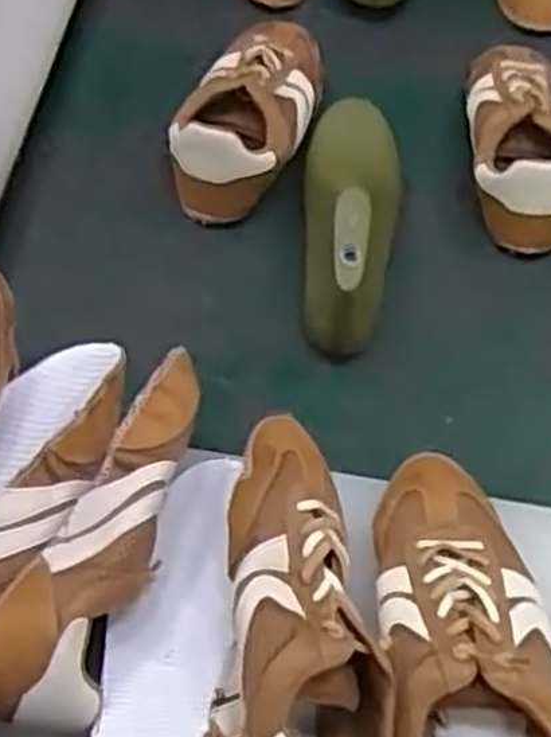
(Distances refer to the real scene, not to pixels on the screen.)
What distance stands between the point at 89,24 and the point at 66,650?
656 millimetres

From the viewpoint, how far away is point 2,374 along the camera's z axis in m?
0.630

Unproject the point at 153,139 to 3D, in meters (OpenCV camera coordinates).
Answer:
(-0.107, -0.199, 0.843)

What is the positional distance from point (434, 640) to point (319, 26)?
693 millimetres

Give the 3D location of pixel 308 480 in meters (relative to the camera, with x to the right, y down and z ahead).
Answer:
(0.019, 0.067, 0.566)

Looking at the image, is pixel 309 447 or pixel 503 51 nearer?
pixel 309 447

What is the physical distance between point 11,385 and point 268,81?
38.0cm

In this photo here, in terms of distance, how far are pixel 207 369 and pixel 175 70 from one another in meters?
0.335

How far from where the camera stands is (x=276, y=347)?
0.777 meters

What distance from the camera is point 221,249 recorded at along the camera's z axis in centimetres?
82.2

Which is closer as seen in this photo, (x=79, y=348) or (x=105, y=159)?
(x=79, y=348)

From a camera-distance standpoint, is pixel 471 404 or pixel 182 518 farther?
pixel 471 404

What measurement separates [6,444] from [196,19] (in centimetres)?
56.2

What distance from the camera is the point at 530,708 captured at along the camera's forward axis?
53.0 centimetres

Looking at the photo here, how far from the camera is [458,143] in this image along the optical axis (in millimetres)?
920

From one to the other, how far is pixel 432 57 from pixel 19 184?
1.432 ft

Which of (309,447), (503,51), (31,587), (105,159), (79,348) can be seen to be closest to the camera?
(31,587)

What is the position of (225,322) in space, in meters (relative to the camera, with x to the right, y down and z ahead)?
(-0.042, -0.038, 0.793)

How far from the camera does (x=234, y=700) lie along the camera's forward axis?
52.6cm

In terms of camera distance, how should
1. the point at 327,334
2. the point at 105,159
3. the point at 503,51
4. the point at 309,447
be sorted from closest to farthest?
1. the point at 309,447
2. the point at 327,334
3. the point at 105,159
4. the point at 503,51

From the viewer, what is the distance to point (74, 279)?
0.798 m

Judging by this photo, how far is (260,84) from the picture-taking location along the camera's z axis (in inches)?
33.72

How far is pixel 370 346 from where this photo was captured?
0.779m
